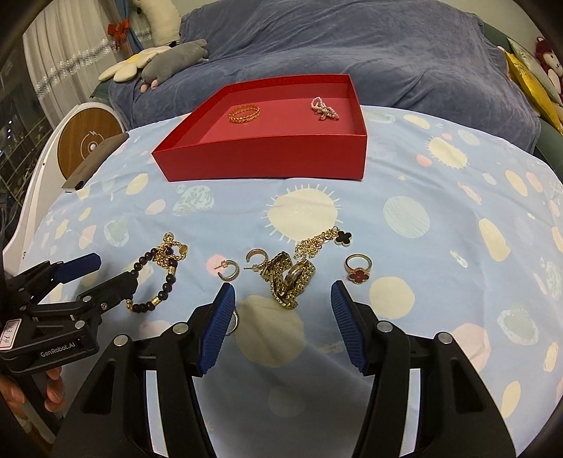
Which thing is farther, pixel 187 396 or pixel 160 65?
pixel 160 65

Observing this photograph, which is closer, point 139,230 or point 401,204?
point 401,204

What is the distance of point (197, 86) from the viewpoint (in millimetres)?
746

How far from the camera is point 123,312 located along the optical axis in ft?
0.495

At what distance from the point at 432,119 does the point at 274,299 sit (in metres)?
0.382

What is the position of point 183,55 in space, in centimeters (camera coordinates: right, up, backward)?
(-55.2, 97.6, -83.8)

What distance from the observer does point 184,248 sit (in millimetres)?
185

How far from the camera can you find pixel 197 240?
189mm

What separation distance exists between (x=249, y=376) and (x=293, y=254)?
0.097 m

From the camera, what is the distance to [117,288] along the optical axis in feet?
0.383

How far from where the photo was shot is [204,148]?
202 millimetres

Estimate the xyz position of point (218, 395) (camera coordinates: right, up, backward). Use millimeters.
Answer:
(-42, -110, -108)

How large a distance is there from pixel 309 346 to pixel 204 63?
1317mm

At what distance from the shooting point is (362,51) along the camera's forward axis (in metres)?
0.634

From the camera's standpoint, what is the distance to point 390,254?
6.04 inches

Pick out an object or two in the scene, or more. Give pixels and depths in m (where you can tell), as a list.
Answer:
- clover chain (324, 240)
- red box (267, 158): 0.203 m
- dark bead bracelet (158, 278)
- gold bracelet (244, 113)
- brown case (94, 158)
- light blue planet-print cloth (422, 211): 0.171 m

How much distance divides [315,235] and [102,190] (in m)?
0.386

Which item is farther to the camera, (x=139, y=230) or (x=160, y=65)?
(x=160, y=65)
